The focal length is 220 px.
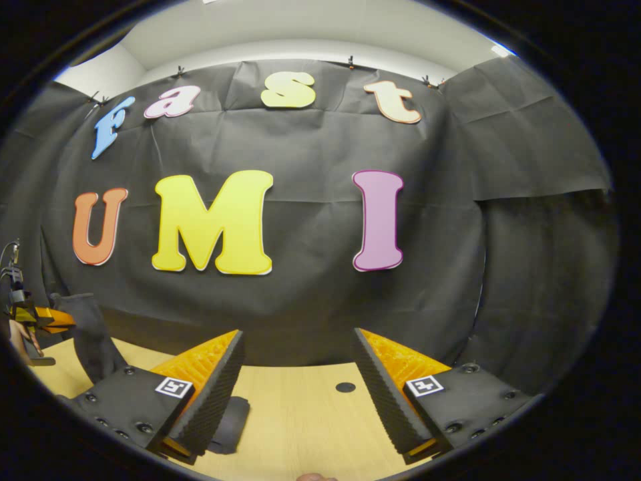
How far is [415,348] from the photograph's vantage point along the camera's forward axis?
0.66m

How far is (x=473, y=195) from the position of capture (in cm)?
70.6

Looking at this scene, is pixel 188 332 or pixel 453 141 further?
pixel 453 141

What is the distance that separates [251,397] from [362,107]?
3.922 feet

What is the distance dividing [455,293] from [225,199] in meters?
0.86

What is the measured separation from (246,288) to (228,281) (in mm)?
59

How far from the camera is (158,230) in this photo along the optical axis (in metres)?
0.53

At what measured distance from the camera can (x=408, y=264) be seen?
2.162ft

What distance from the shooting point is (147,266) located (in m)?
0.50

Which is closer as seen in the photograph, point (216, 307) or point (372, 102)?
point (216, 307)

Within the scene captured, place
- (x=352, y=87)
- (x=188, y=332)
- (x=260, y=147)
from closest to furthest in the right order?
1. (x=188, y=332)
2. (x=260, y=147)
3. (x=352, y=87)

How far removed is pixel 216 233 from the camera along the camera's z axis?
1.836 feet

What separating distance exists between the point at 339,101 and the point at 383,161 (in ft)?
1.23

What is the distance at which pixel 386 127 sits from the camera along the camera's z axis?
717 millimetres

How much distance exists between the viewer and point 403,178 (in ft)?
2.21

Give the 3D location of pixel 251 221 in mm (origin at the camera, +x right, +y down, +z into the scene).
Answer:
(-195, -62, 584)

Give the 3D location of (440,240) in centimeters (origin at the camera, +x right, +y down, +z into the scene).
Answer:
(42.7, -0.4, 68.0)

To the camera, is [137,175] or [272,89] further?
[272,89]

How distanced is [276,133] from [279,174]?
0.637ft

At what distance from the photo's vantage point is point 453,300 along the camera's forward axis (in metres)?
0.66

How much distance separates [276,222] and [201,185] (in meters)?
0.28

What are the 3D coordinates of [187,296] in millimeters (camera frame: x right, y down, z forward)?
(-383, 185, 521)

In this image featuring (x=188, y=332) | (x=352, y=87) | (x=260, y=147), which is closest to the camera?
(x=188, y=332)
